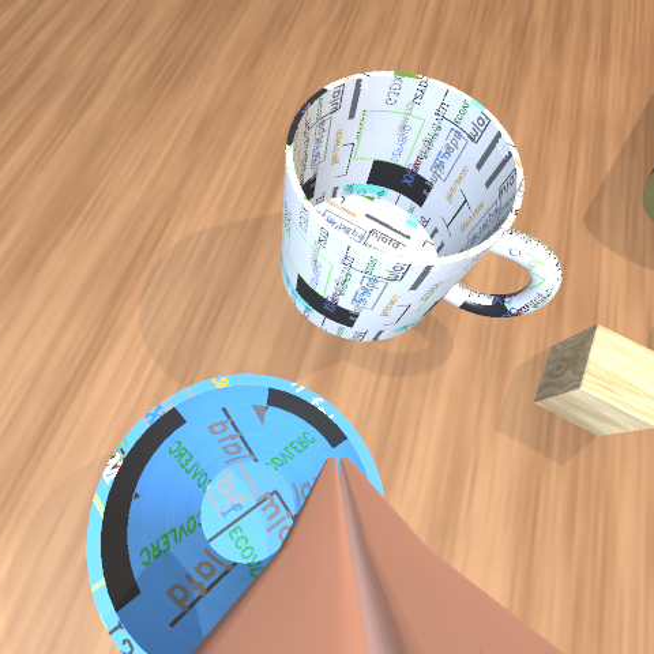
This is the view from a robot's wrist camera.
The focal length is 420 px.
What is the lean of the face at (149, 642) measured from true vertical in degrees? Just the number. 20
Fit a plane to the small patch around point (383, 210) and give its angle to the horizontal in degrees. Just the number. 0
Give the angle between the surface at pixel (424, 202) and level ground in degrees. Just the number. 90
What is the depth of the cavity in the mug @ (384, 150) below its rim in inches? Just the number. 2.7
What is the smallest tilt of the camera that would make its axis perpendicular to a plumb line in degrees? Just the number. 68
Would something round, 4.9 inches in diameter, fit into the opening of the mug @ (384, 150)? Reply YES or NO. NO.
